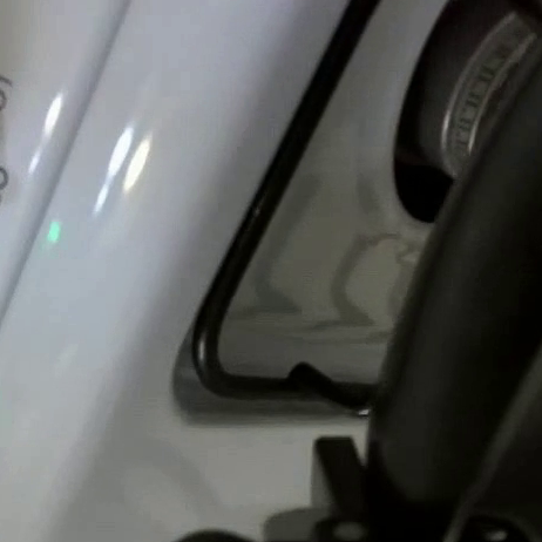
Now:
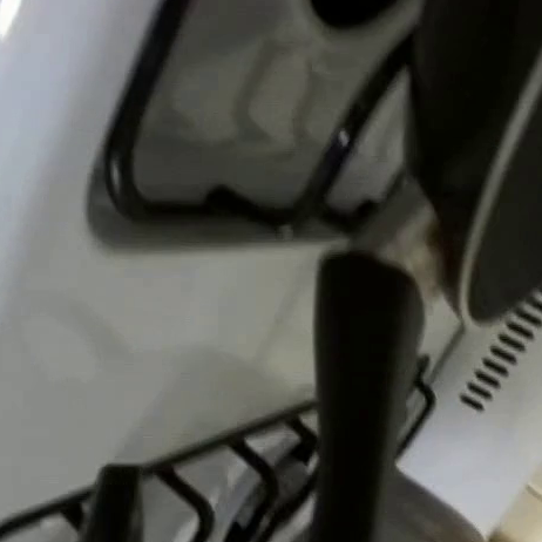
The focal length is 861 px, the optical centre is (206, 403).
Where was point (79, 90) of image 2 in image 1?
[174, 278]
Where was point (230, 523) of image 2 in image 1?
out of view
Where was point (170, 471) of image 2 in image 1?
out of view
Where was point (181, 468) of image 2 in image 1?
out of view
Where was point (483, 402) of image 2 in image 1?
out of view
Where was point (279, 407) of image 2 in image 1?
out of view
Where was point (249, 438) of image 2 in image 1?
out of view
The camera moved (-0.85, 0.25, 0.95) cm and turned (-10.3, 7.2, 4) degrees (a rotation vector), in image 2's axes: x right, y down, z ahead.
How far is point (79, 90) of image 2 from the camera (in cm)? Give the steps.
Match in image 1: (174, 278)
Lens distortion: small
Without the rotation = (174, 278) rotated by (10.3, -7.2, -4) degrees = (46, 118)
Shift in x = 46 - 79 = -33 px
Pixels from centre = 46 - 206 = -160 px
Depth = (focal length × move right - pixels from centre × move ahead) / shift = (861 × (-0.85) - (-160) × 0.95) / (-33) = (-731.85 - (-152)) / (-33) = -579.85 / (-33) = 17.6 cm
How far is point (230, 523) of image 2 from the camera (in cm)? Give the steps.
Match in image 1: out of view, so can't triangulate
Depth ≈ 41.6 cm
